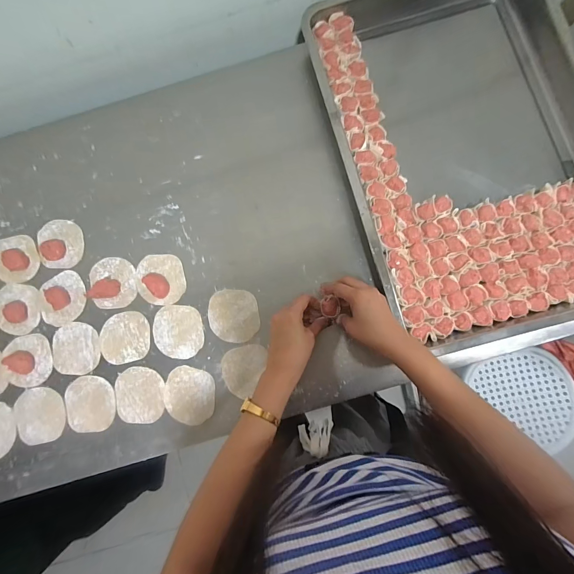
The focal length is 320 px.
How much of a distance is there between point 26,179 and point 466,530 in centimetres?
76.4

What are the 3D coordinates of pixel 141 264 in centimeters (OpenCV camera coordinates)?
(-24.4, -3.8, 54.2)

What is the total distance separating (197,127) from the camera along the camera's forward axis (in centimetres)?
56.2

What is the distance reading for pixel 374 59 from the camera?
0.882 m

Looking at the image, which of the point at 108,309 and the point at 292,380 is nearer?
the point at 292,380

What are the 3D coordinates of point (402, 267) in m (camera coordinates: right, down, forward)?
(0.174, -0.029, 0.483)

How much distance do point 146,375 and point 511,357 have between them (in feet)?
2.742

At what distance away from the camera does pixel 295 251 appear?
53.4 centimetres

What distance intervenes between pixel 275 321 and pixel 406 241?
0.234 m

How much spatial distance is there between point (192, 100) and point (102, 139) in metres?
0.174

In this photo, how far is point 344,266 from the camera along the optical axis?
1.730 feet

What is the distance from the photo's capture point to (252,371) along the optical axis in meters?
0.507

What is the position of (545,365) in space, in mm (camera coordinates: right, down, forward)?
(636, 193, 795)

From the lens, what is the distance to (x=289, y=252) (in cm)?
53.5

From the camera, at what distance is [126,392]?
1.691 feet

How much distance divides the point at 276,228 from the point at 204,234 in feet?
0.395

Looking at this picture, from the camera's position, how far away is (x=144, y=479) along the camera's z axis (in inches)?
43.34

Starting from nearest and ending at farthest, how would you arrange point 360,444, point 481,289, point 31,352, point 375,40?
point 360,444 → point 481,289 → point 31,352 → point 375,40

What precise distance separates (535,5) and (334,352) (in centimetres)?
66.0

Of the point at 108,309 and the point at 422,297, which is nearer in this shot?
the point at 422,297

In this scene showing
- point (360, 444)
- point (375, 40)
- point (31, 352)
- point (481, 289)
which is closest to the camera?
point (360, 444)

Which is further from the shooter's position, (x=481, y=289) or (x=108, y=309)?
(x=108, y=309)

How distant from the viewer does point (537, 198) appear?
49.1 centimetres
